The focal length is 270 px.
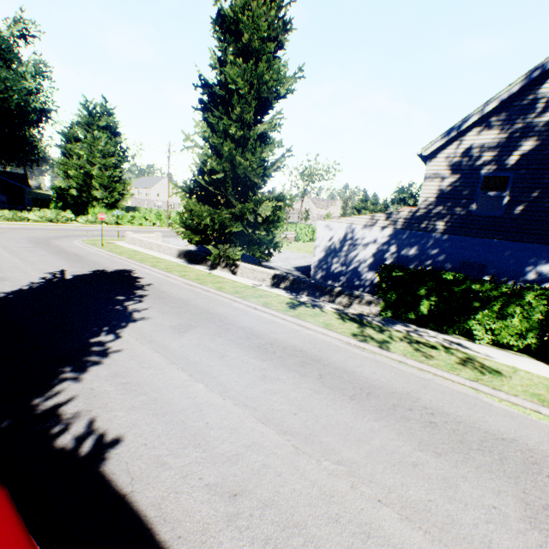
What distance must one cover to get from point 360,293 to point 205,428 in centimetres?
821

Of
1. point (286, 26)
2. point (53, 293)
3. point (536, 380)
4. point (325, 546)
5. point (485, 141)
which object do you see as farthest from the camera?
point (286, 26)

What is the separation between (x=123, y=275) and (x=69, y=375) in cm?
841

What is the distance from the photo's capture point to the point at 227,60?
13.2 meters

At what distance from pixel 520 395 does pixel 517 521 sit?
3685 mm

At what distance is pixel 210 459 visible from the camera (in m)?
3.96

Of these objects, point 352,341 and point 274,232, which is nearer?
point 352,341

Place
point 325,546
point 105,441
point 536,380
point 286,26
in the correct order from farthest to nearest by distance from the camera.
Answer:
1. point 286,26
2. point 536,380
3. point 105,441
4. point 325,546

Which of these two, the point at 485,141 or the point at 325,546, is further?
the point at 485,141

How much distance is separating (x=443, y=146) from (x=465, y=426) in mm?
11261

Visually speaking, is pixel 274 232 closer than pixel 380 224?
No

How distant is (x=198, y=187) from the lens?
15133mm

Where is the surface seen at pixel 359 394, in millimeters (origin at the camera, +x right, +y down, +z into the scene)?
(1824, 2558, 5867)

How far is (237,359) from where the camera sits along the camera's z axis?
670 centimetres

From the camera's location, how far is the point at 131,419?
4.54 m

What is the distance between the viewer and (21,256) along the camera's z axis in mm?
14531

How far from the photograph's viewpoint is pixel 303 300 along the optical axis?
1180cm

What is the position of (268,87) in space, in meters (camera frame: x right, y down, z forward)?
(-0.27, -9.15, 13.46)

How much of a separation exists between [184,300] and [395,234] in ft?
33.3

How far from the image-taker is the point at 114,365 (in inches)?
234

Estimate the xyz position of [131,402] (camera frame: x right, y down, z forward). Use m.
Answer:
(-2.55, 2.29, 4.91)

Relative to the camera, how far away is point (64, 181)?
169 ft

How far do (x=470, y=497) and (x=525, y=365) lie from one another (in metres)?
6.03
